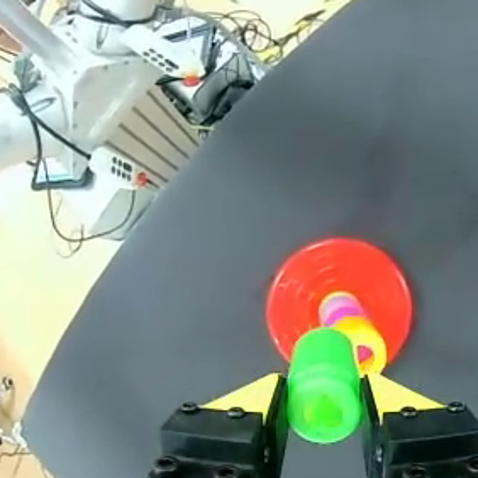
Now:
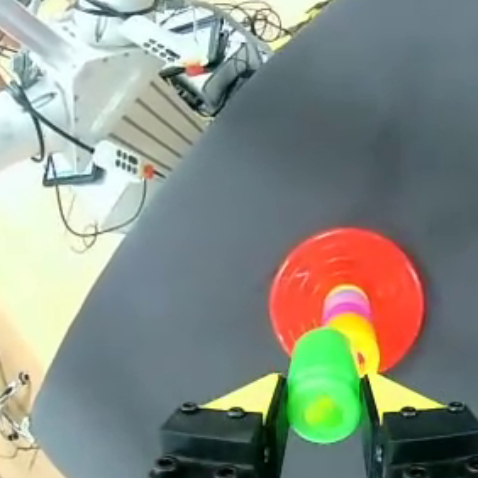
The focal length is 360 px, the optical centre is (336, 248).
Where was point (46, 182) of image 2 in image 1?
[35, 185]
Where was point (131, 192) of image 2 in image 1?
[120, 198]
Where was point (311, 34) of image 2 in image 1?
[305, 50]
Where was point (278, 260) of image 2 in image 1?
[274, 268]
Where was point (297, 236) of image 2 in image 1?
[292, 246]
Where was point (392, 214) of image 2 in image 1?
[382, 226]
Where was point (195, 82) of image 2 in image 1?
[187, 90]
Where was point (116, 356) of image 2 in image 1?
[111, 361]
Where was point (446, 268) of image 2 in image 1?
[433, 277]
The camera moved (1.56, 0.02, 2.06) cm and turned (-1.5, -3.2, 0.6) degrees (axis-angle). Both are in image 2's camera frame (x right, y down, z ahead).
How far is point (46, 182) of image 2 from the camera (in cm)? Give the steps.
Match in image 1: (35, 185)
Lens distortion: too large to triangulate
Depth by eye: about 88.0 cm
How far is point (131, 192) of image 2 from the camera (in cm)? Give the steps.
Match in image 1: (120, 198)
Lens distortion: too large to triangulate
Depth by eye: about 90.5 cm
